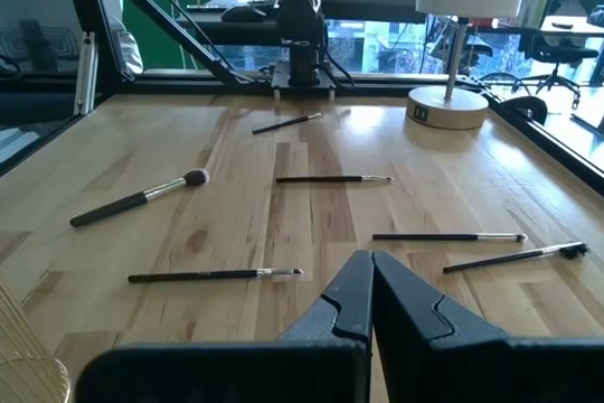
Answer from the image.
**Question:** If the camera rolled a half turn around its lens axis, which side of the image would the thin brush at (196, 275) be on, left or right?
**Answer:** Right

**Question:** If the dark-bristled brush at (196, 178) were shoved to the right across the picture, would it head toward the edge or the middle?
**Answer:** The middle

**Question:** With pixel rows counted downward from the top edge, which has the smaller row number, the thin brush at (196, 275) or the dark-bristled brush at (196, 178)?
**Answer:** The dark-bristled brush

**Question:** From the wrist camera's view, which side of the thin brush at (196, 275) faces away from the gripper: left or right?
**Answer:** Left

